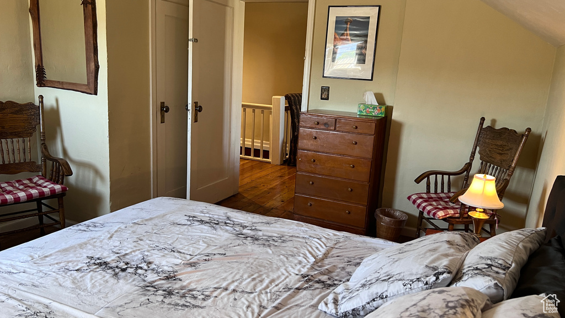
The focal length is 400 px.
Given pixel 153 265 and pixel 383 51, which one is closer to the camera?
pixel 153 265

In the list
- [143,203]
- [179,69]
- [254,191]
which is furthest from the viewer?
[254,191]

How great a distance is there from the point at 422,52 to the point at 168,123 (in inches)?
87.6

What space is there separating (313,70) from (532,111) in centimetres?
177

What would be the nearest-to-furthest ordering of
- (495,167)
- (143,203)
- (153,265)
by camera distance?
1. (153,265)
2. (143,203)
3. (495,167)

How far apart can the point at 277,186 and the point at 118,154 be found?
2100mm

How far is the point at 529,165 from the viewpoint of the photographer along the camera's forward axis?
2.94 metres

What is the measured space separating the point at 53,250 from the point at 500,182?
2.68m

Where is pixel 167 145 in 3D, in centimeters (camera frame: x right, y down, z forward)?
(-103, -12, 359)

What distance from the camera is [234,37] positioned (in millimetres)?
3984

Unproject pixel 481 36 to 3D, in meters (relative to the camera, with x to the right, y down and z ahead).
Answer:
(1.50, -0.92, 3.01)

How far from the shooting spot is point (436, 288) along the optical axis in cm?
109

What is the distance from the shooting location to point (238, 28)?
400 cm

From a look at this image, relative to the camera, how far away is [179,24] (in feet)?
11.5

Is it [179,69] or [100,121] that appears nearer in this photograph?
[100,121]

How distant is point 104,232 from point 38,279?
44 cm

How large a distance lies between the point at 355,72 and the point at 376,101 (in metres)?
0.32

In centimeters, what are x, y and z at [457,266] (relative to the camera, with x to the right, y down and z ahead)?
(53, 33, 121)

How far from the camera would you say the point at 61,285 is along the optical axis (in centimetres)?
133

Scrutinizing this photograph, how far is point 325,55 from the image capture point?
3557 mm

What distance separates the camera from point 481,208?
2105 millimetres

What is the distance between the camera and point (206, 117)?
3.73 metres
